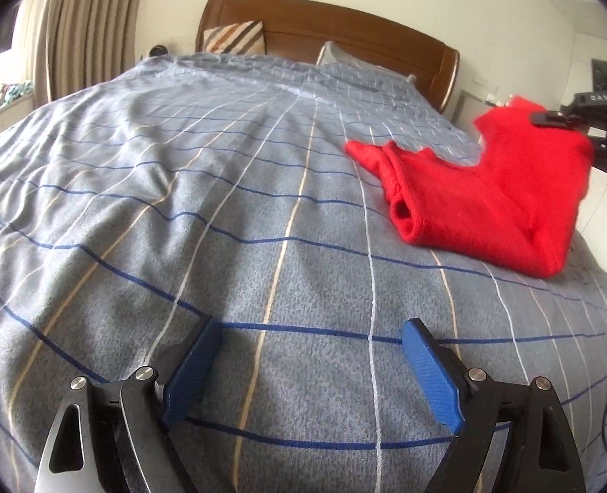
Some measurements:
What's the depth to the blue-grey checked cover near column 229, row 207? 6 in
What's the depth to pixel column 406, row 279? 5 in
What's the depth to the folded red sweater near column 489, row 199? 9 in
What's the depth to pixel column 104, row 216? 5 in
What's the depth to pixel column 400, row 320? 4 in
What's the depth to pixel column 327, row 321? 4 in
